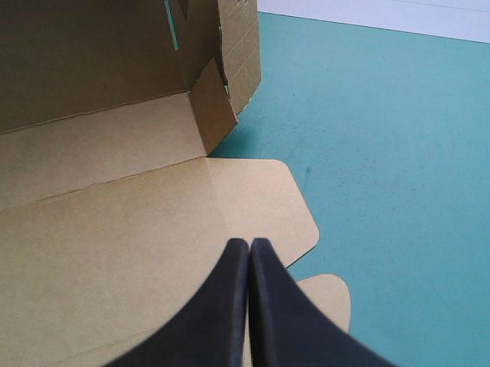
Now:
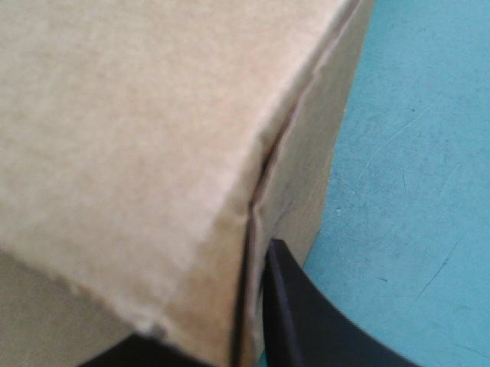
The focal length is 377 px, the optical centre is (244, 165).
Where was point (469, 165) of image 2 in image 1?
[263, 148]
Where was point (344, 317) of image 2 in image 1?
on the gripper
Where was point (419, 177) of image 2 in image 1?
[242, 157]
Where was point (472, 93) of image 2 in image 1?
[259, 118]
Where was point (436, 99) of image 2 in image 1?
[244, 123]
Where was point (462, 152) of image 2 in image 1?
[259, 143]
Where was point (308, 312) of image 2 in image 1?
on the gripper
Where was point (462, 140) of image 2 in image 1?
[258, 138]
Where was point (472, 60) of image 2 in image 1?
[257, 104]
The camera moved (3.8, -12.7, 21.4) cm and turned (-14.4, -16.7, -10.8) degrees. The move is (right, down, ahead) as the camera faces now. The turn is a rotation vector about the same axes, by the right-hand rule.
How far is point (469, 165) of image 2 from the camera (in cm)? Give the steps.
Match in image 1: (263, 148)
Lens distortion: small
Corrected for the turn = (263, 148) rotated by (14.4, 16.7, 10.8) degrees = (394, 61)
Shift in y = 61 - 165 = -104 px
Pixels from centre = 61 - 165 = -104 px
Depth = (focal length * move down - pixels from centre * move ahead) / shift = (377 * (-12.7) - (-104) * 21.4) / (-104) = (-4787.9 - (-2225.6)) / (-104) = -2562.3 / (-104) = 24.6 cm
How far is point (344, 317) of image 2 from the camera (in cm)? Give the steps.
Match in image 1: it moves with the camera, so can't triangulate
Depth ~ 7.7 cm
